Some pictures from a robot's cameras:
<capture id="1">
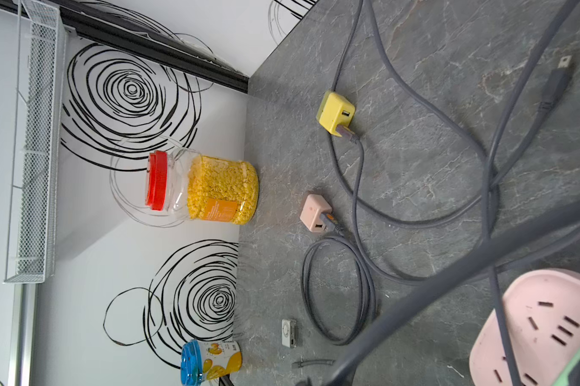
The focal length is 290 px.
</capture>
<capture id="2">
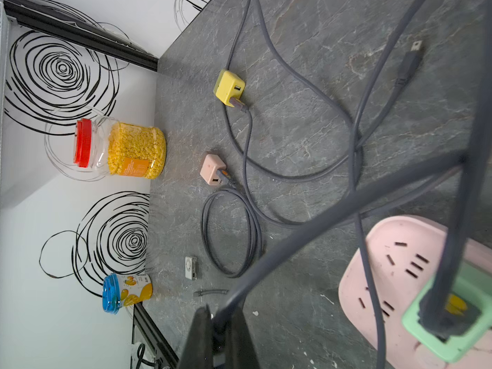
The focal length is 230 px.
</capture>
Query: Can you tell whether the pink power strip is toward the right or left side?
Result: right
